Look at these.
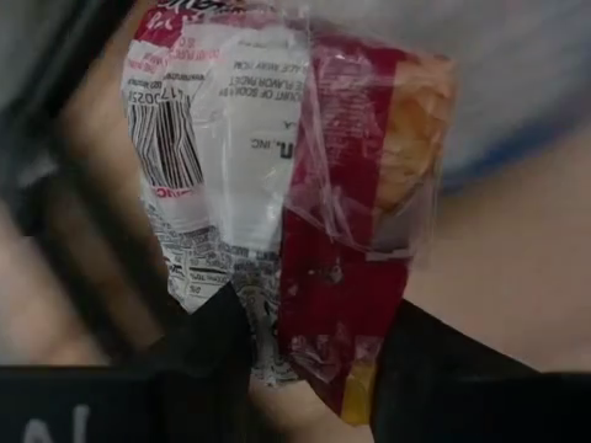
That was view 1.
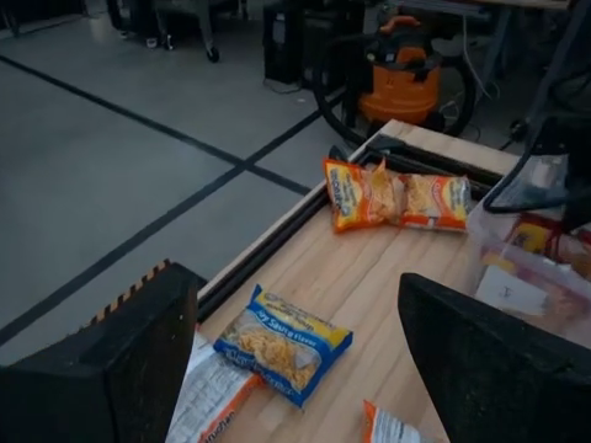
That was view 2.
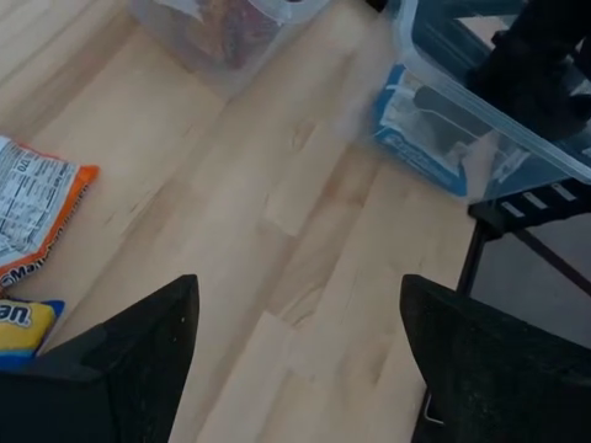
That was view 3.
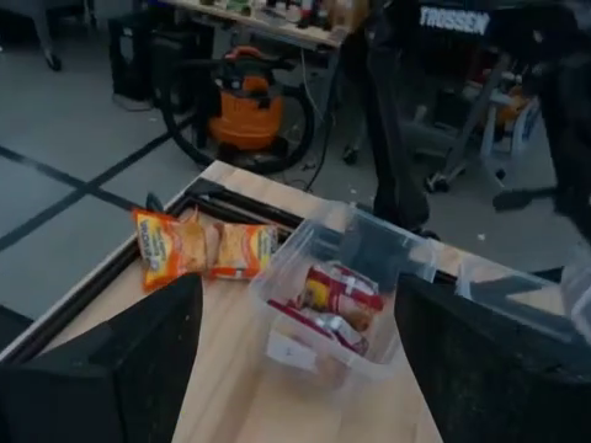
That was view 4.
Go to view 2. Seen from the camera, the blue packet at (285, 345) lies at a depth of 443 mm.
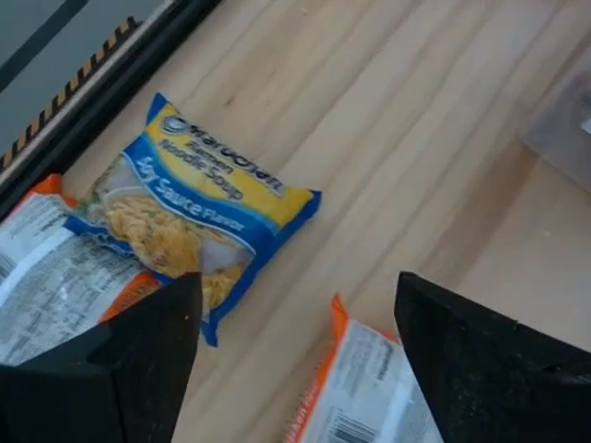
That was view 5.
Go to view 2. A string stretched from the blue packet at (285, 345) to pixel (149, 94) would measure 3078 mm.
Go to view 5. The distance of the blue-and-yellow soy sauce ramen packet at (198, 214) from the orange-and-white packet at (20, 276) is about 119 mm.
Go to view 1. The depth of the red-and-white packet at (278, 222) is 77 mm.
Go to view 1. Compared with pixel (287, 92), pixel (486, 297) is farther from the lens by 94 mm.
